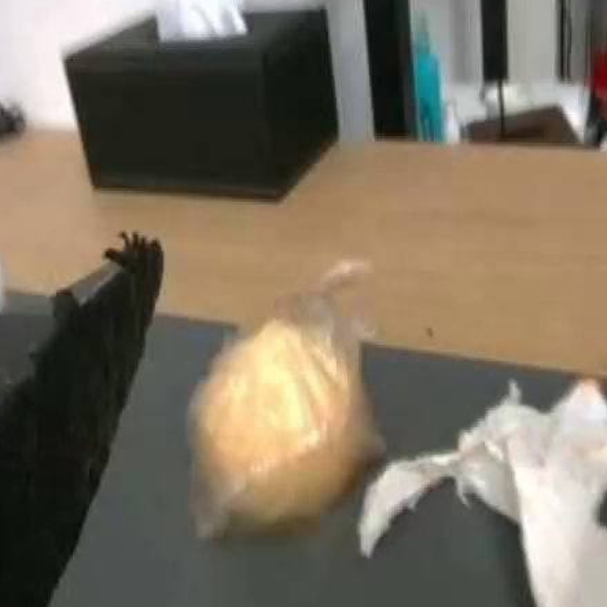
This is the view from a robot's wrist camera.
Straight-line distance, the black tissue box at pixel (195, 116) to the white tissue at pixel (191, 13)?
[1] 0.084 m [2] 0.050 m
[1] 0.084 m
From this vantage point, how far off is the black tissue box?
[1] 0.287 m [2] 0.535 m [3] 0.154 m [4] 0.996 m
[2] 0.535 m
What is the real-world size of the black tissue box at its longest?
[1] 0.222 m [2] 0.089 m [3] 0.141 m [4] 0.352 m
[1] 0.222 m
